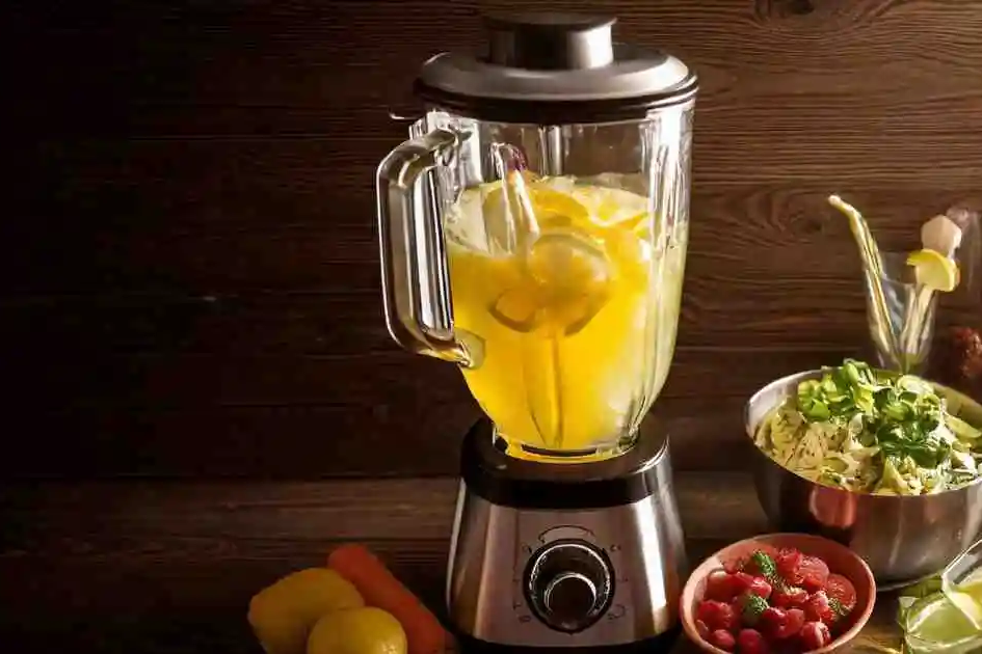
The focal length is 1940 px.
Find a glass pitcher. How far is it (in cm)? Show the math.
Position in the image: (546, 230)
Edges: (546, 14), (546, 459)
Size in pixels = 459 - 14 = 445 px
Physical size ~ 26.5 cm
Depth = focal length * physical size / size in pixels = 1940 * 26.5 / 445 = 115.5 cm
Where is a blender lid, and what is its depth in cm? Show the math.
Position in the image: (554, 73)
Edges: (422, 73), (693, 75)
Size in pixels = sqrt((693 - 422)**2 + (75 - 73)**2) = 271 px
Physical size ~ 15.4 cm
Depth = focal length * physical size / size in pixels = 1940 * 15.4 / 271 = 110.2 cm
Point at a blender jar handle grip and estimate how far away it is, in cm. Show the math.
Position in the image: (416, 247)
Edges: (410, 139), (425, 354)
Size in pixels = sqrt((425 - 410)**2 + (354 - 139)**2) = 216 px
Physical size ~ 12.6 cm
Depth = focal length * physical size / size in pixels = 1940 * 12.6 / 216 = 113.2 cm
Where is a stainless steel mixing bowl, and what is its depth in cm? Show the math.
Position in the image: (876, 517)
Edges: (753, 467), (978, 529)
Size in pixels = sqrt((978 - 753)**2 + (529 - 467)**2) = 233 px
Physical size ~ 15.2 cm
Depth = focal length * physical size / size in pixels = 1940 * 15.2 / 233 = 126.6 cm
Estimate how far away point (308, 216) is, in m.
1.379
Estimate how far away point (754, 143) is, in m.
1.378
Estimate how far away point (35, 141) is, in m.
1.356
